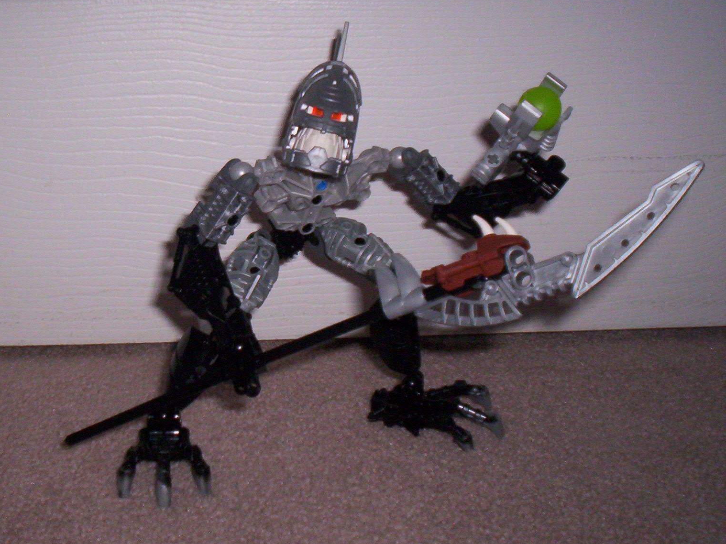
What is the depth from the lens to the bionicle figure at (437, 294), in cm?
42.3
